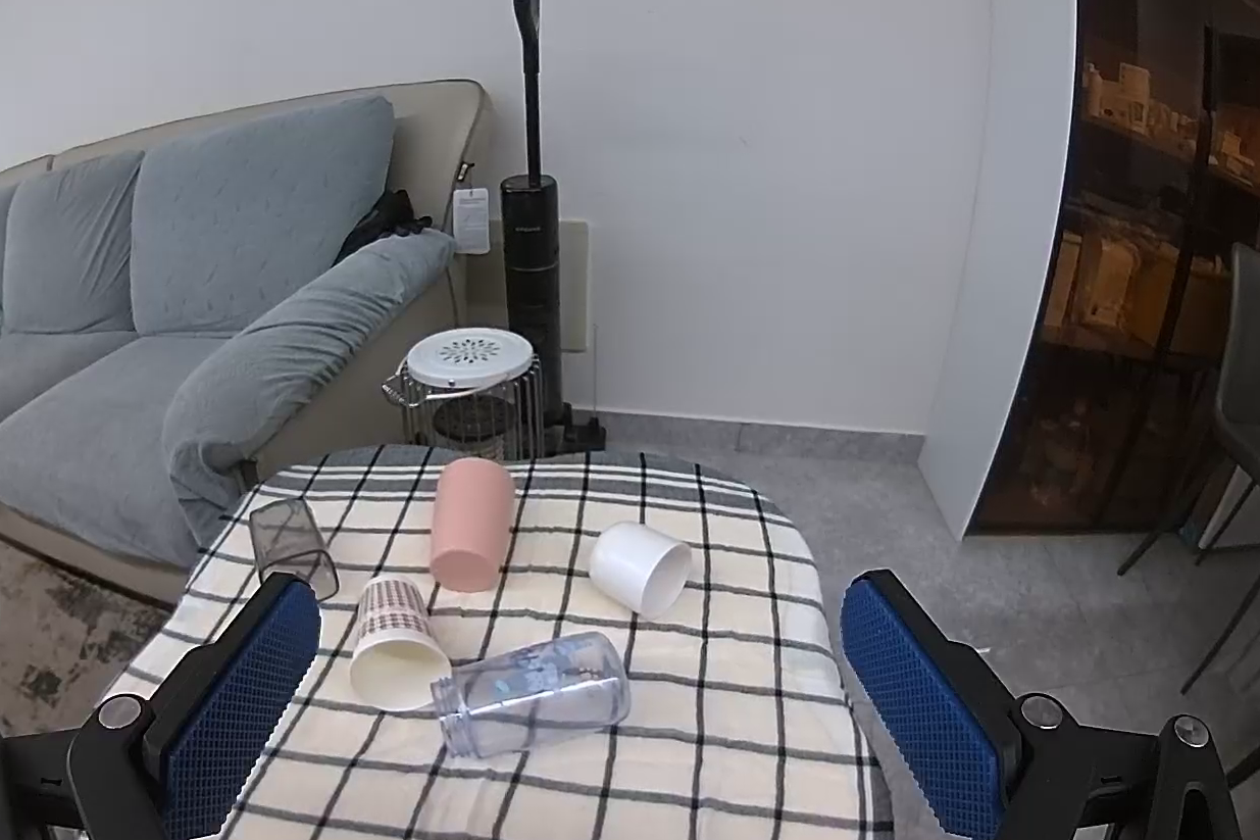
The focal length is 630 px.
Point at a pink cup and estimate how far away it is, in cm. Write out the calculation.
Pixel: (476, 490)
Edge pixels: (433, 520), (510, 530)
Apparent span = sqrt((510 - 433)**2 + (530 - 520)**2) = 78 px
True span ~ 6.9 cm
Distance from the camera = focal length * true span / apparent span = 630 * 6.9 / 78 = 55.7 cm
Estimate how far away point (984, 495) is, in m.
1.234
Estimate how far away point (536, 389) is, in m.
0.935
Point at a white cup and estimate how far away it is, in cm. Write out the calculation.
Pixel: (635, 563)
Edge pixels: (621, 603), (655, 530)
Apparent span = sqrt((655 - 621)**2 + (603 - 530)**2) = 81 px
True span ~ 6.6 cm
Distance from the camera = focal length * true span / apparent span = 630 * 6.6 / 81 = 51.3 cm
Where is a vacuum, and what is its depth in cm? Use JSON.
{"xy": [527, 195], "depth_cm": 115.7}
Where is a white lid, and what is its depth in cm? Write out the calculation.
Pixel: (465, 356)
Edge pixels: (406, 363), (533, 354)
Apparent span = sqrt((533 - 406)**2 + (363 - 354)**2) = 127 px
True span ~ 18.3 cm
Distance from the camera = focal length * true span / apparent span = 630 * 18.3 / 127 = 90.8 cm
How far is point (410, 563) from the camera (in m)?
0.565
